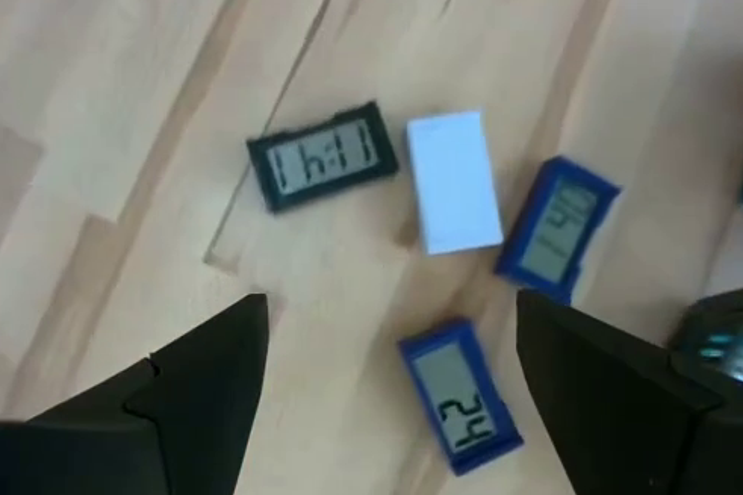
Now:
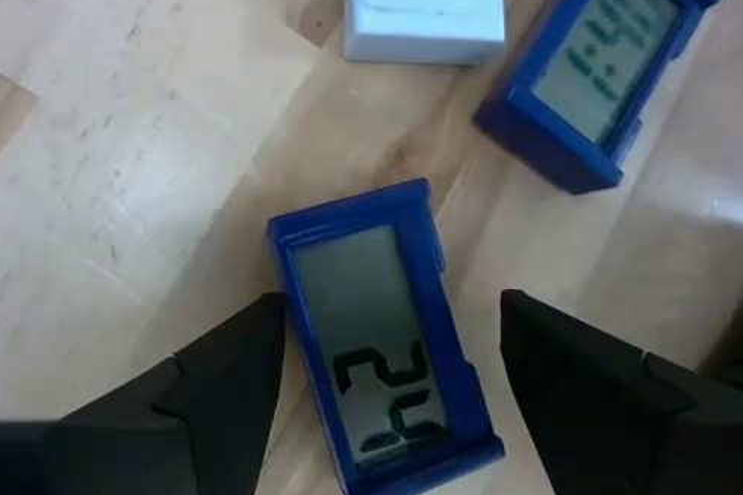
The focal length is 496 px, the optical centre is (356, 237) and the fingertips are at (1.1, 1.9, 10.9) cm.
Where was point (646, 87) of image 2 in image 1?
[583, 246]
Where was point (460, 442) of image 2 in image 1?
[502, 439]
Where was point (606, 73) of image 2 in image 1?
[559, 243]
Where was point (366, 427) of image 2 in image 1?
[457, 436]
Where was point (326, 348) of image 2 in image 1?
[434, 400]
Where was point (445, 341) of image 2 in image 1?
[490, 393]
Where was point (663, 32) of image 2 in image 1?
[590, 213]
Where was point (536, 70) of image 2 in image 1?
[521, 253]
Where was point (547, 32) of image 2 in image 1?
[524, 230]
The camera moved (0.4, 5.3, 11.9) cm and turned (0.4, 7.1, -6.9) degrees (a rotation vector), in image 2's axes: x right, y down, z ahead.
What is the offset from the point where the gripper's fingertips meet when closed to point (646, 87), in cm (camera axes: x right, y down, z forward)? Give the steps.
In image 1: (583, 246)
Lens distortion: small
Without the rotation = (583, 246) rotated by (-0.4, -7.1, 6.9) degrees = (510, 271)
Shift in y = 271 - 87 = 184 px
Pixels from centre = 271 - 237 = 34 px
Depth = (focal length × move down - pixels from centre × move ahead) / shift = (496 × 5.3 - 34 × 11.9) / 184 = (2628.8 - 404.6) / 184 = 2224.2 / 184 = 12.1 cm
Right of the camera = (x - centre x) × depth / focal length = (646 - 356) × 12.1 / 496 = 7.1 cm
Down from the camera = (y - centre y) × depth / focal length = (87 - 237) × 12.1 / 496 = -3.7 cm
From the fingertips = (right, down, depth) - fingertips = (7.1, -3.7, 12.1) - (1.1, 1.9, 10.9) = (6.0, -5.6, 1.2) cm
Between the fingers? no
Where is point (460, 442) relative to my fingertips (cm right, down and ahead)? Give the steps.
In image 1: (502, 439)
Lens distortion: small
Without the rotation = (502, 439) rotated by (-0.4, -7.1, 6.9) degrees = (413, 450)
Shift in x = 413 - 460 = -47 px
Pixels from centre = 413 - 356 = 57 px
Depth = (focal length × move right - pixels from centre × move ahead) / shift = (496 × 0.4 - 57 × 11.9) / (-47) = (198.4 - 678.3) / (-47) = -479.9 / (-47) = 10.2 cm
Right of the camera = (x - centre x) × depth / focal length = (460 - 356) × 10.2 / 496 = 2.1 cm
Down from the camera = (y - centre y) × depth / focal length = (442 - 237) × 10.2 / 496 = 4.2 cm
From the fingertips = (right, down, depth) - fingertips = (2.1, 4.2, 10.2) - (1.1, 1.9, 10.9) = (1.0, 2.3, -0.7) cm
Between the fingers? no
